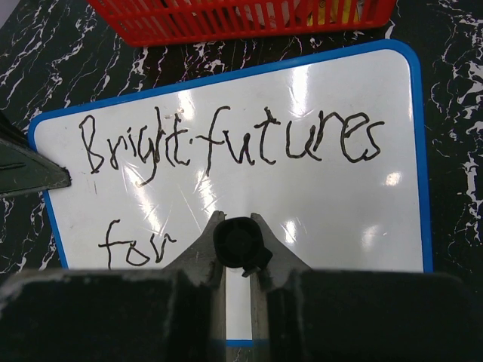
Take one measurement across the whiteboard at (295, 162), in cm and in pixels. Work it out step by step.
Real size ≈ 26.5 cm
Edges: (71, 177), (424, 154)
Size in the image = √((424 − 71)² + (177 − 154)²) = 354 px
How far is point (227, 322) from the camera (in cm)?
23.9
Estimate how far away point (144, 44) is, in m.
0.451
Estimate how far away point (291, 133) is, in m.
0.199
